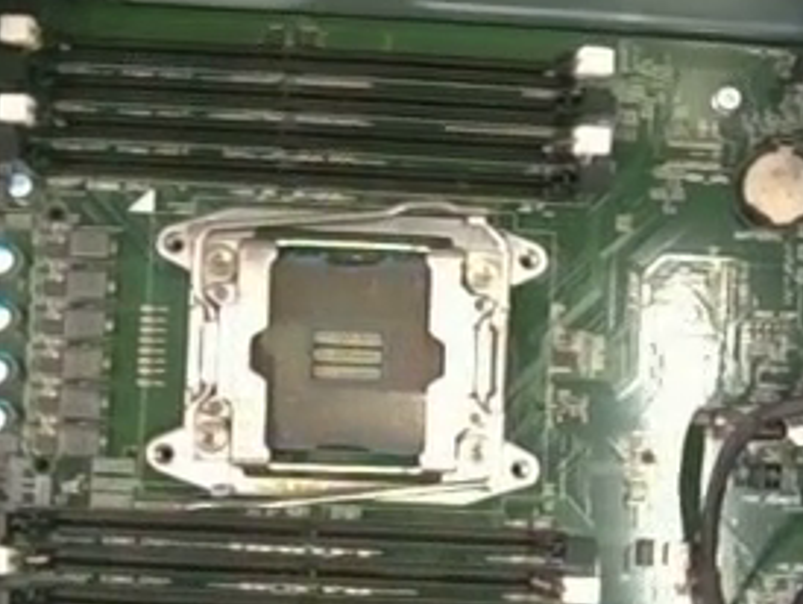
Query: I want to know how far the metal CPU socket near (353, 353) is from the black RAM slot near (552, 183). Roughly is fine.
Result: Approx. 7 centimeters.
